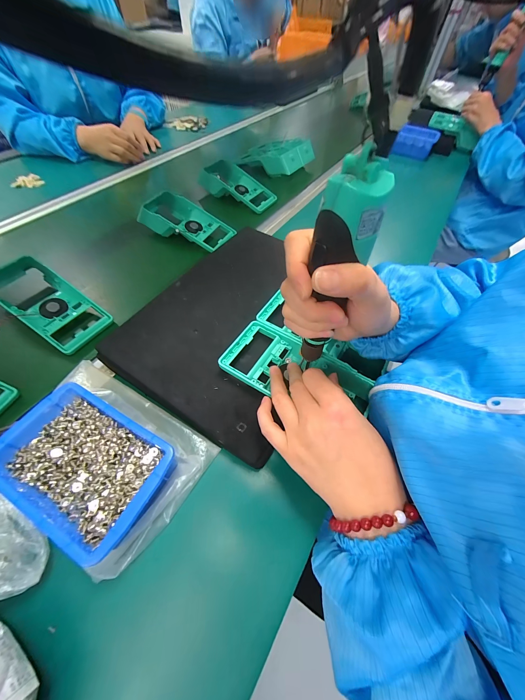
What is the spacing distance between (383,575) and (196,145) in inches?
40.95

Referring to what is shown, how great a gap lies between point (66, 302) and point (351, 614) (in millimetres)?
476

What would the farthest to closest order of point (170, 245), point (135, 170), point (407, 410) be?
1. point (135, 170)
2. point (170, 245)
3. point (407, 410)

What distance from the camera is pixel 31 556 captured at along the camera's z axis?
207 millimetres

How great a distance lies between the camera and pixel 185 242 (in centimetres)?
48.6

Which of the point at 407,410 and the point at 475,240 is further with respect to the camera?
the point at 475,240

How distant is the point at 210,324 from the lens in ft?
1.139

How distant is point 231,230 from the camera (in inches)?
19.97

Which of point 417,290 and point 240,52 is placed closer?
point 417,290

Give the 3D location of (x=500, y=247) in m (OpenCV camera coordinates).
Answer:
(0.839, -0.360, 0.886)

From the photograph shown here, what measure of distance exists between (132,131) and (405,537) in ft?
3.348

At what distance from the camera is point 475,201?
32.62 inches

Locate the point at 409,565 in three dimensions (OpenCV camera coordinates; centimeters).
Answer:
(9.4, 13.8, 16.1)

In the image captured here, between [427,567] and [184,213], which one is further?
[184,213]

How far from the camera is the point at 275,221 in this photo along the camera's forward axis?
0.552 m

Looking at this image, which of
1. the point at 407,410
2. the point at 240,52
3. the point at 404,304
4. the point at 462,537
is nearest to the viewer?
the point at 462,537

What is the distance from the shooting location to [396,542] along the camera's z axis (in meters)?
0.173

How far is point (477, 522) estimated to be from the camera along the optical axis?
145mm

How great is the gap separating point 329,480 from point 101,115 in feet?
3.856

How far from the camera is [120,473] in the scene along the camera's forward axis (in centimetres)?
24.3

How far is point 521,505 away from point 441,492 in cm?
3.7

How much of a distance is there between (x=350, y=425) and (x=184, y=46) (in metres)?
2.573

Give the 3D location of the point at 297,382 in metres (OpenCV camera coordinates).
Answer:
(0.034, 0.032, 0.246)
